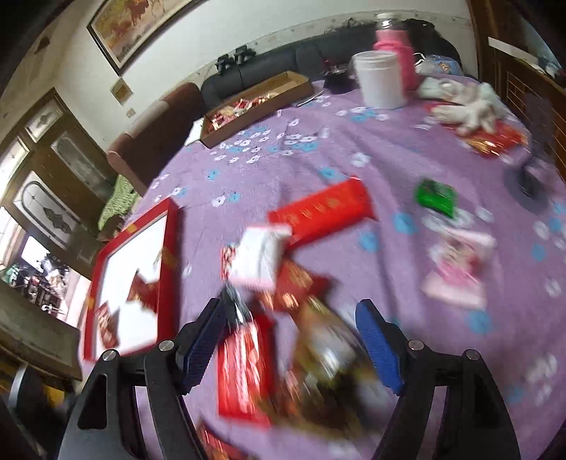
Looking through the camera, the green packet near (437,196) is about 0.180 m away.
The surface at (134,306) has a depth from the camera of 0.273 m.
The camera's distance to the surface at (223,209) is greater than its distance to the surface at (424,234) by 0.135 m.
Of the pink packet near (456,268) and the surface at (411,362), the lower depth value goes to the surface at (411,362).
